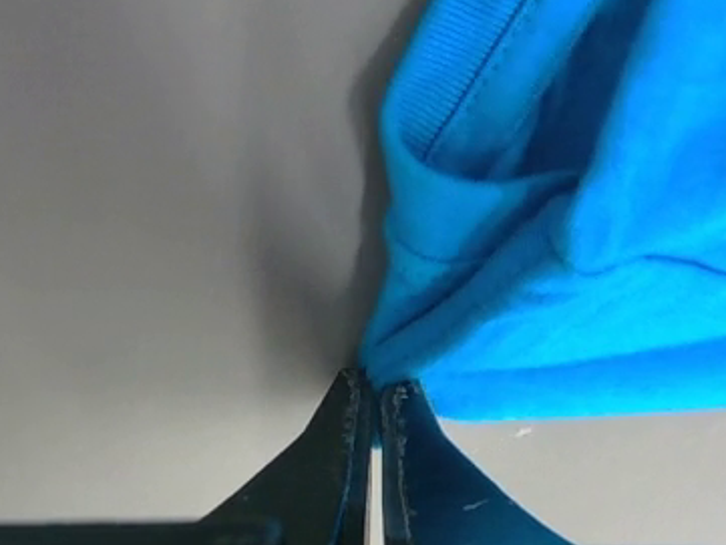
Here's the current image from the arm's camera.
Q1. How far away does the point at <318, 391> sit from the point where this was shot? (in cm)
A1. 15.2 centimeters

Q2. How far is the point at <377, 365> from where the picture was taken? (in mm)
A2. 148 millimeters

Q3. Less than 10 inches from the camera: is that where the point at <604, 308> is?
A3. Yep

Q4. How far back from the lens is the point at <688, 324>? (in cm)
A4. 16.2 centimeters

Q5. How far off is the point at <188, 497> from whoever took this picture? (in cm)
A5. 16.2 centimeters

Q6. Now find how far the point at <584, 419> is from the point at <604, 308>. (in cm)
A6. 3.7 centimeters

